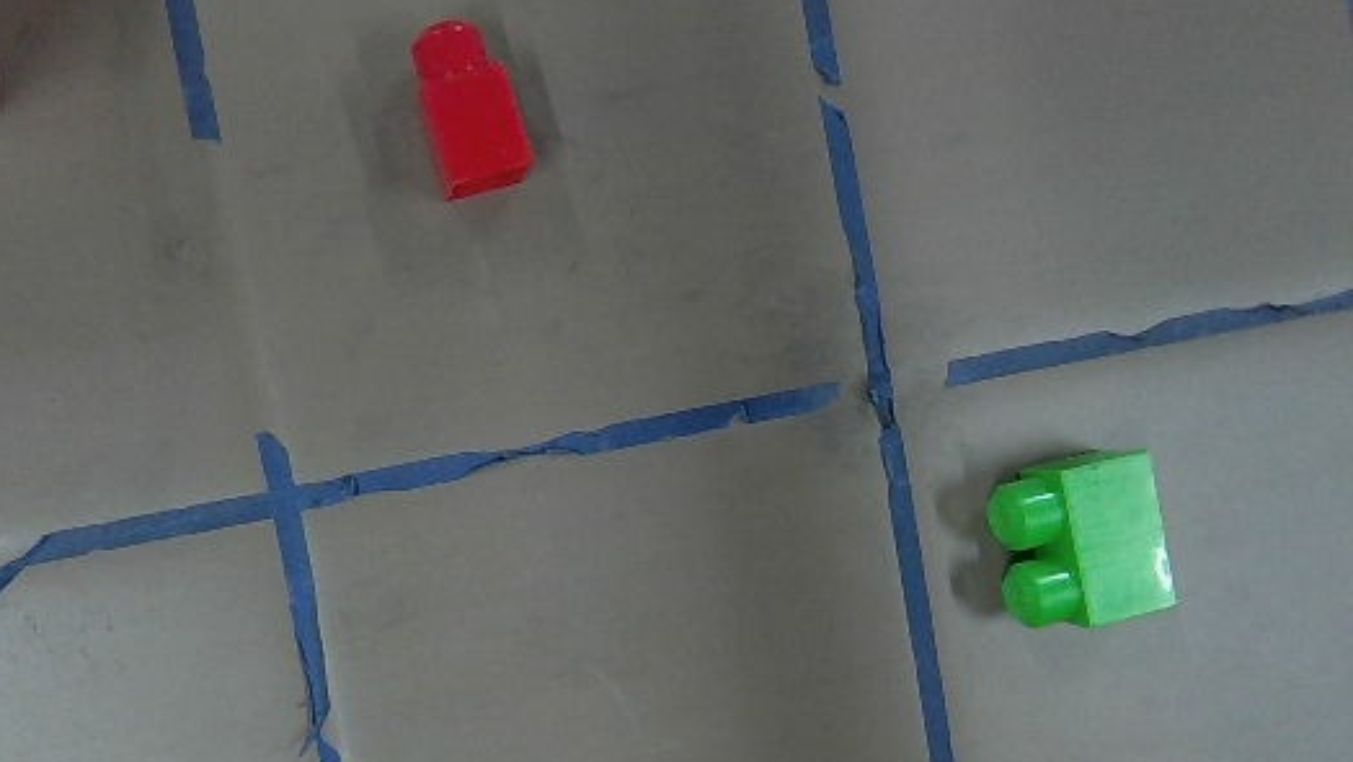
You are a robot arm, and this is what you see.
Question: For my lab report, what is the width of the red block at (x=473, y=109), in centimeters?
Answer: 3.4

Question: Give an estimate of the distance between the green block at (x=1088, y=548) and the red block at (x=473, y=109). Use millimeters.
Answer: 282

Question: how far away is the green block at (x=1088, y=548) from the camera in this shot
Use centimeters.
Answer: 45.8

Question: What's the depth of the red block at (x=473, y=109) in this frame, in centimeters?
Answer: 42.1

